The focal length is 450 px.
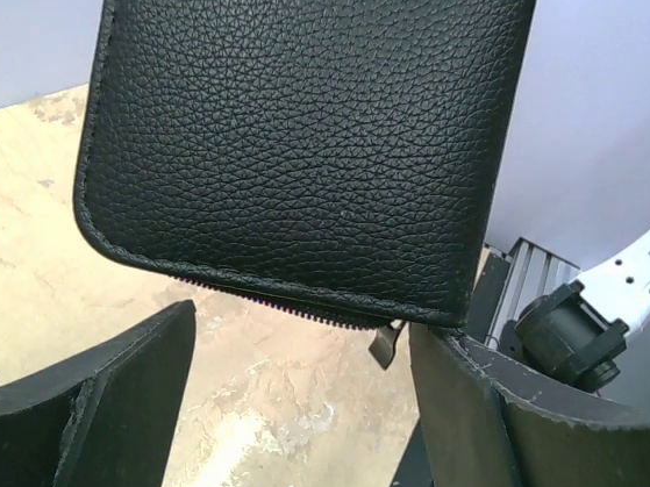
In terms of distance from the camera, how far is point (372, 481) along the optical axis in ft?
1.30

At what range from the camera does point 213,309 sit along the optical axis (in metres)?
0.49

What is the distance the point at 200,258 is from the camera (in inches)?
4.08

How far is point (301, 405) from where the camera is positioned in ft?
1.42

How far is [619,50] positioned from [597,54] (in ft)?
0.07

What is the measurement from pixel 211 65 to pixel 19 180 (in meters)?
0.58

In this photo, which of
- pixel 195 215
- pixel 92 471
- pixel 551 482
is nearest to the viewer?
pixel 551 482

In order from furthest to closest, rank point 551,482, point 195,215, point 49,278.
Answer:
point 49,278 → point 195,215 → point 551,482

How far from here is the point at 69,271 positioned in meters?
0.48

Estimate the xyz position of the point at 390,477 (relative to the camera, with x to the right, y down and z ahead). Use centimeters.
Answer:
(5.8, 20.9, 40.3)

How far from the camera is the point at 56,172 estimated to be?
1.910ft

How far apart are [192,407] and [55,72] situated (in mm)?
597

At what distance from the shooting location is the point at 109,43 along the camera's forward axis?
10.3cm

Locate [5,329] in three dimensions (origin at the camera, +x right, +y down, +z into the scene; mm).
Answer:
(-295, 79, 414)

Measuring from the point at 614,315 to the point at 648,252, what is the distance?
0.06 m

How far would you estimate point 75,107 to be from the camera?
69.6 centimetres

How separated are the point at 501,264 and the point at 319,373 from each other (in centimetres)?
35.7

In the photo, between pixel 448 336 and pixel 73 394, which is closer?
pixel 73 394

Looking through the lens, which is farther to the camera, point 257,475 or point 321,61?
point 257,475

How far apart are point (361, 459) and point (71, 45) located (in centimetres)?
73.2

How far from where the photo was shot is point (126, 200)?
0.10 metres

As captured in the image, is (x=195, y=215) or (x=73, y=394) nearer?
(x=73, y=394)

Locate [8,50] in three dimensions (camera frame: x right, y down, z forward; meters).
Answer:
(-0.444, -0.271, 0.629)
